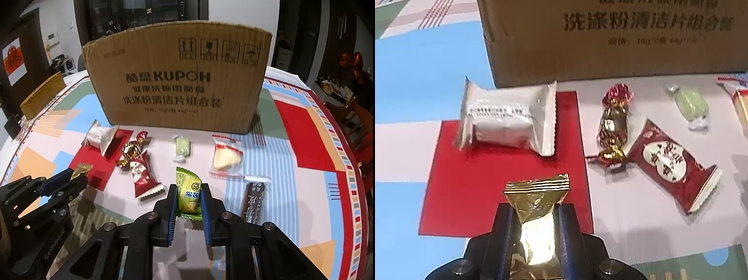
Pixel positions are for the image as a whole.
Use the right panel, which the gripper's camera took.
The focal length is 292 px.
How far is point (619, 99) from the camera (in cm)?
18.0
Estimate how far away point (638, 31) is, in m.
0.18
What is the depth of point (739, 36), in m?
0.18
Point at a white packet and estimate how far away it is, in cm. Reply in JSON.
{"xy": [508, 120], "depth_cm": 16.4}
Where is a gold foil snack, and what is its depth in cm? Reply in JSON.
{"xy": [536, 236], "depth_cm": 11.3}
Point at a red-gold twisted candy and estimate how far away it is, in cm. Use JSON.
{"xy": [612, 125], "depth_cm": 16.3}
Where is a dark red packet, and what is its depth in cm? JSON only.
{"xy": [674, 165], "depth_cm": 14.1}
